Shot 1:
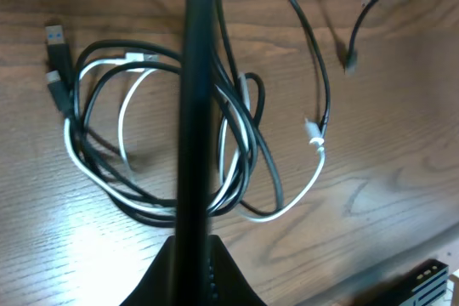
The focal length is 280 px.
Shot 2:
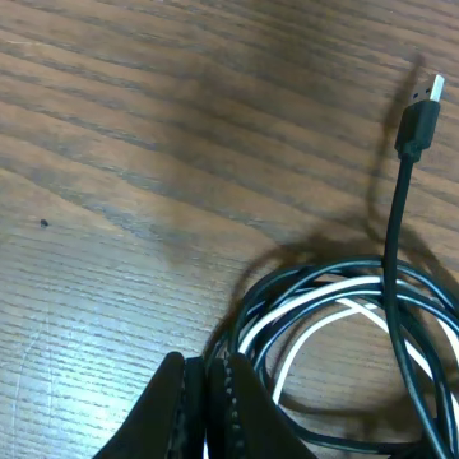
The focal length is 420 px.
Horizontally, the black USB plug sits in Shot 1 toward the left.
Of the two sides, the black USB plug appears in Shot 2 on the right.
